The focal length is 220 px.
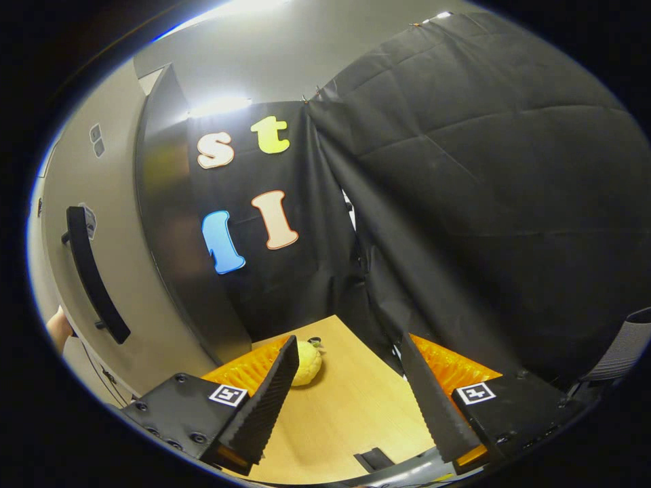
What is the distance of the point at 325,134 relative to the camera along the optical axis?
39.34 inches

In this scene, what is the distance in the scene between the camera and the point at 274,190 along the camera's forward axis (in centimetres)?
103.3

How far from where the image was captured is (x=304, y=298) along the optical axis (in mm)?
1077

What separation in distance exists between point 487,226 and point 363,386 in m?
0.587

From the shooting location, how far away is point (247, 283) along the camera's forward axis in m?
0.956

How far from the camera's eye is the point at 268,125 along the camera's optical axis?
3.327ft

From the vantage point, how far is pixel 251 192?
984 millimetres

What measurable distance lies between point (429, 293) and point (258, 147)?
110.8cm

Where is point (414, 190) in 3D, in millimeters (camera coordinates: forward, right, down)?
(632, 282, -197)

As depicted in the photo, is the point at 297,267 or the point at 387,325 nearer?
the point at 387,325

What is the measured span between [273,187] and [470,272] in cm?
95.0

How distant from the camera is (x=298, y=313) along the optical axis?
1057 mm

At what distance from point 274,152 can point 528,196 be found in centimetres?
111.0

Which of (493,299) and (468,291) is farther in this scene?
(468,291)

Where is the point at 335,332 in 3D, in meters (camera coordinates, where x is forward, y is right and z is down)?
(0.768, 0.031, 0.386)

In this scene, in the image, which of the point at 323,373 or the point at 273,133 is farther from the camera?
the point at 273,133

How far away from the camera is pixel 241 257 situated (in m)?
0.922
